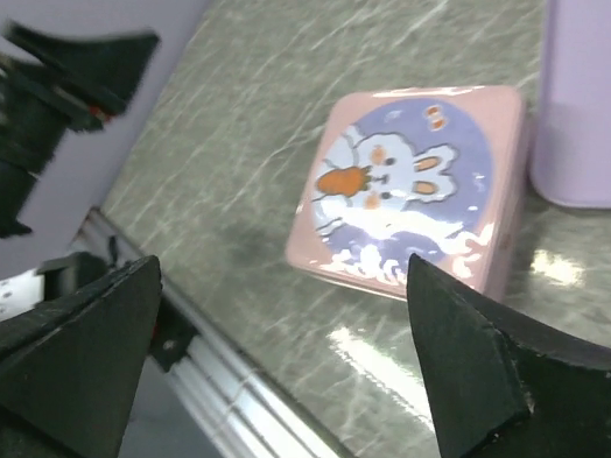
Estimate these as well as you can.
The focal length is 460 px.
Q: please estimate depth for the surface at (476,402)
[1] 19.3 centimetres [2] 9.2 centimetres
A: [2]
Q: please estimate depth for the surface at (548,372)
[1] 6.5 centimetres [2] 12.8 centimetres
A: [1]
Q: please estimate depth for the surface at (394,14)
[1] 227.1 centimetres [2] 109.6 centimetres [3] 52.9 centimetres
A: [3]
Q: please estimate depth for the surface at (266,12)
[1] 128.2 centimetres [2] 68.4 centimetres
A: [2]
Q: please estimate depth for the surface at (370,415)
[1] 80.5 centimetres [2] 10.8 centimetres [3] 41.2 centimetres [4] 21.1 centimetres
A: [3]
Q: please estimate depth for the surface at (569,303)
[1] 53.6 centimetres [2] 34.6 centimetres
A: [2]
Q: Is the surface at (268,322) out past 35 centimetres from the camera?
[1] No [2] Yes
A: [2]
